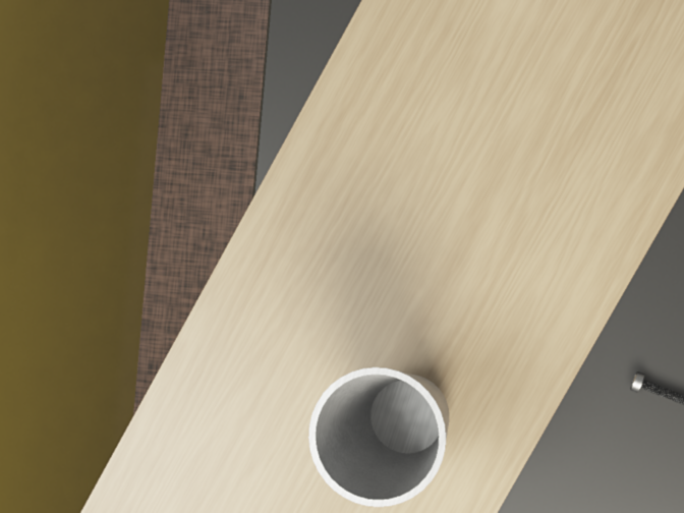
[request] Estimate the camera's range to the cup at (379, 436). Round it.
[reply] approx. 79 cm
[request] When you look at this photo, can you tell me which of the two, the bolt at (658, 390) or the spot at pixel (158, 182), is positioned farther away from the camera that took it?
[reply] the spot at pixel (158, 182)
[request] Estimate the distance that separates the spot at pixel (406, 463) and the spot at pixel (158, 182). Round it.
[reply] approx. 101 cm
[request] Camera distance of the spot at pixel (553, 16)? Round it.
[reply] approx. 78 cm
[request] How far is the spot at pixel (649, 384) from me, looking through this camera? Round it.
[reply] approx. 76 cm
[request] Please tell me the depth of the spot at pixel (640, 250) as seen from the camera. Round it.
[reply] approx. 77 cm
[request] What is the direct line distance between the cup at (379, 436) and the bolt at (658, 390)? Round it.
[reply] approx. 16 cm
[request] From where this photo was taken, how far away is the spot at pixel (401, 428)? Round it.
[reply] approx. 79 cm
